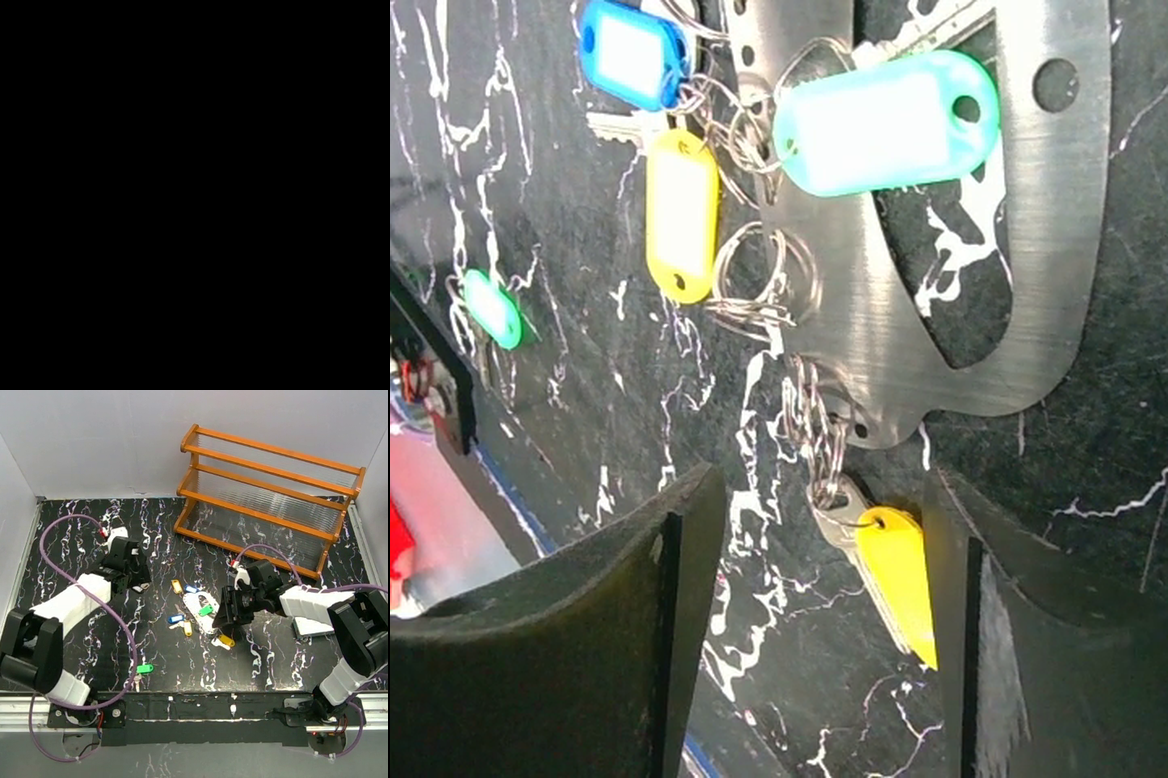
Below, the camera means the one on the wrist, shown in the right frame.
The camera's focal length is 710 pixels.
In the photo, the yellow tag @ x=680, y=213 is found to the left of the gripper.
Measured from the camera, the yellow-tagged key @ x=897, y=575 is 17.5 centimetres away.
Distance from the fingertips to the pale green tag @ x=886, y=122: 7.2 centimetres.
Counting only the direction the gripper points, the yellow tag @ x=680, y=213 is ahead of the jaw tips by 7.7 centimetres.
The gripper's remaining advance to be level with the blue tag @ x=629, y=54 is 10.3 centimetres.
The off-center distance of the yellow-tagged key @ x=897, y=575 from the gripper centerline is 1.8 centimetres to the right.
